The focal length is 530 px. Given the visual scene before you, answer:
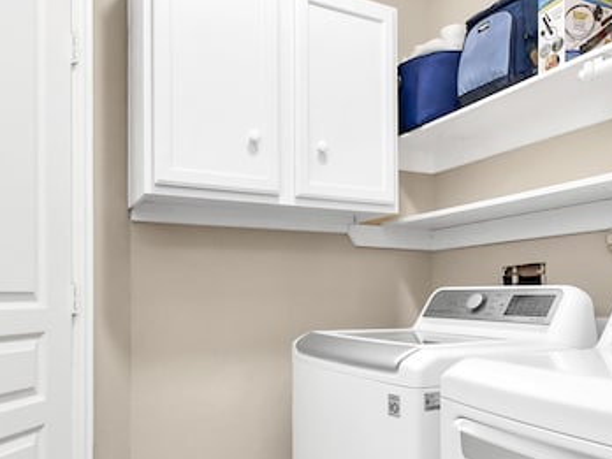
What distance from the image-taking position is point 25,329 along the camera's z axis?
4.48 feet

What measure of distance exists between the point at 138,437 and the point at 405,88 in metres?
1.65

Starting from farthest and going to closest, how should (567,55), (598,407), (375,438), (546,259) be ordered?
1. (546,259)
2. (567,55)
3. (375,438)
4. (598,407)

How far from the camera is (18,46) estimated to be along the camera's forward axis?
4.63ft

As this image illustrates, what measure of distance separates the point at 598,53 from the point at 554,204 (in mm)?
511

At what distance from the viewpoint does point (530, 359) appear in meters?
1.03

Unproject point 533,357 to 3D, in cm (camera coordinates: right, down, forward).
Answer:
(46, 26, 107)

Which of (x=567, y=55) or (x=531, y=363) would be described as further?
(x=567, y=55)

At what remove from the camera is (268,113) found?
5.81ft

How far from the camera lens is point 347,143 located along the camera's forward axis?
1919 millimetres

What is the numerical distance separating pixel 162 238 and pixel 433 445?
1.21m

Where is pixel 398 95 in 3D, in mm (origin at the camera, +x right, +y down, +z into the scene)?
(365, -524, 2178)

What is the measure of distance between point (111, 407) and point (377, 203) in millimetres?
1156

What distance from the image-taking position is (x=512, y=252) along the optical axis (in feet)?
6.66

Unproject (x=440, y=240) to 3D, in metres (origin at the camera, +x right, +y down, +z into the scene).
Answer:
(0.59, 0.05, 2.37)

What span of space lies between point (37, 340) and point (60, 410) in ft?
0.74

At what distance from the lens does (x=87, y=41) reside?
5.42 ft

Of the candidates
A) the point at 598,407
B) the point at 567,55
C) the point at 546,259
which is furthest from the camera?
the point at 546,259

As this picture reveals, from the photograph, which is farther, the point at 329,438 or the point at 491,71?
the point at 491,71

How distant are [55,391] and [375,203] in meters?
1.21

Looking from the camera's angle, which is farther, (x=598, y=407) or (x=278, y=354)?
(x=278, y=354)

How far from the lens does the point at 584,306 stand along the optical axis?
1.43 metres

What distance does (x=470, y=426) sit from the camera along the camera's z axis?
930 millimetres
